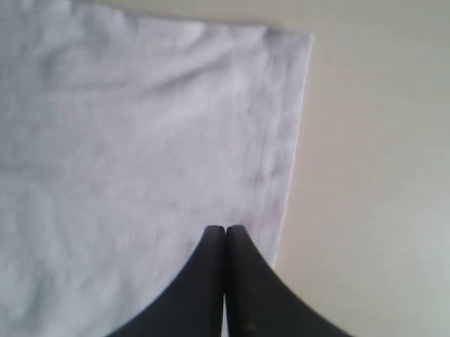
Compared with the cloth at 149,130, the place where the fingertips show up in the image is lower.
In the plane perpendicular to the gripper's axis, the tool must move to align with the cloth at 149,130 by 43 millimetres to the left and 14 millimetres up.
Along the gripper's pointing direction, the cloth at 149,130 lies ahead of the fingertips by 97 millimetres.
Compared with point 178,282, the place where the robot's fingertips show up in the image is higher.
